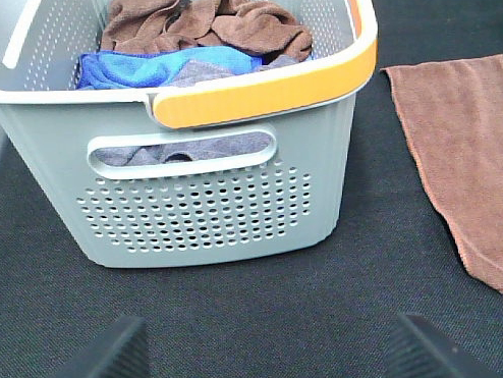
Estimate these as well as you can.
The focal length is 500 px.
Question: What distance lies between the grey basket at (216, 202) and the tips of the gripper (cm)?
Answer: 25.4 cm

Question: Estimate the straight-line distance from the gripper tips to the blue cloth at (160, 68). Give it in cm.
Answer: 40.9 cm

